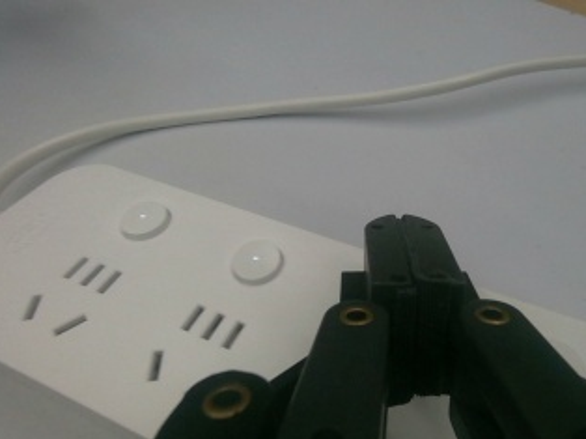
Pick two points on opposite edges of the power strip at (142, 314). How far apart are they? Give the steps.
Physical size ≈ 7.3 cm
Edges: (108, 418), (183, 191)
Size in the image = √((183 − 108)² + (418 − 191)²) = 239 px
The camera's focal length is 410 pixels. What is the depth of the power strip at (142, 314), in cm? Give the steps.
Depth = focal length × physical size ÷ size in the image = 410 × 7.3 ÷ 239 = 12.5 cm
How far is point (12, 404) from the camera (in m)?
0.124
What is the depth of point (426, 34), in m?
0.290
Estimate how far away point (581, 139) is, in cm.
21.3
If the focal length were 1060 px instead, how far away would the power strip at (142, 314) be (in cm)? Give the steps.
Depth = focal length × physical size ÷ size in the image = 1060 × 7.3 ÷ 239 = 32.4 cm
